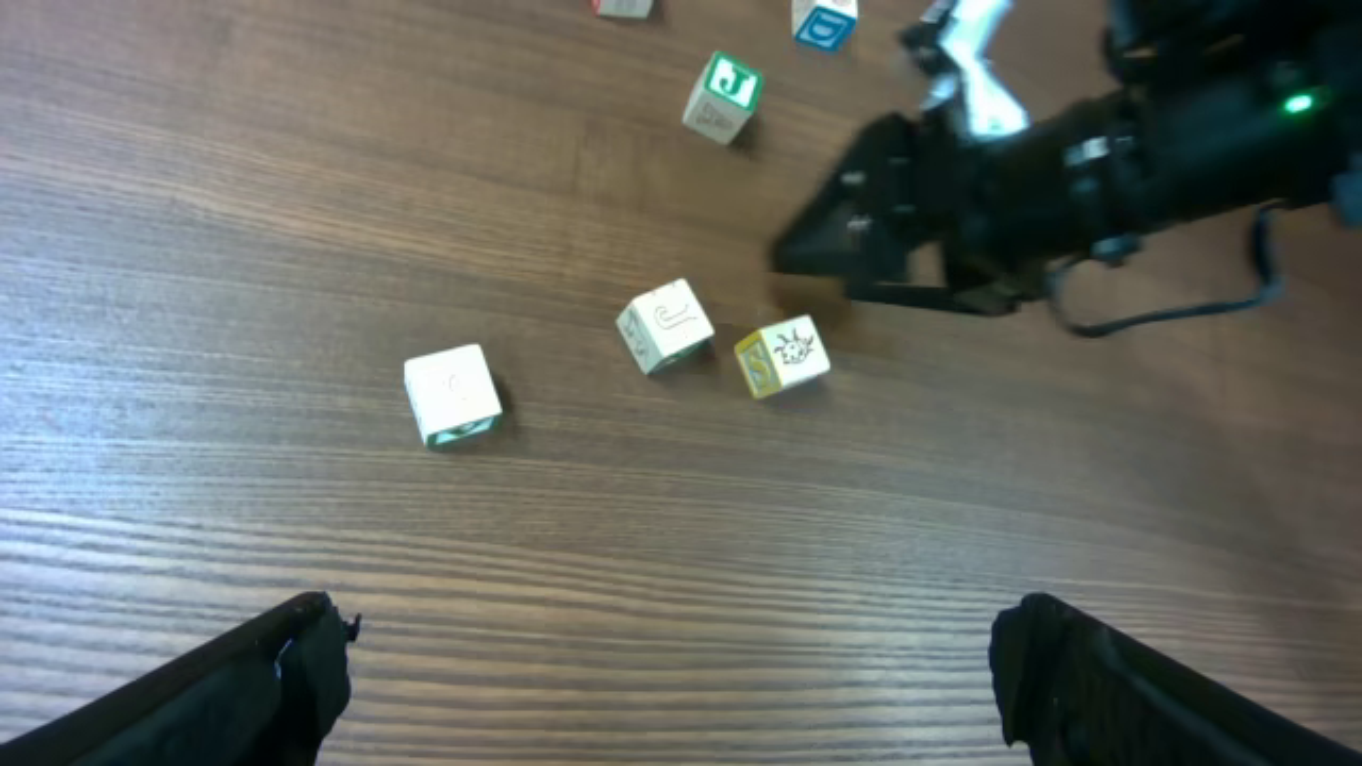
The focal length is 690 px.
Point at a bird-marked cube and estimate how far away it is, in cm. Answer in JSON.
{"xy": [782, 354], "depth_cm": 33.1}
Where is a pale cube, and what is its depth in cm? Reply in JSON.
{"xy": [831, 35], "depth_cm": 42.8}
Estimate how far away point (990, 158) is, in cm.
28.0
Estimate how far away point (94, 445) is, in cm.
24.6
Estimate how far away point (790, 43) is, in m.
0.432
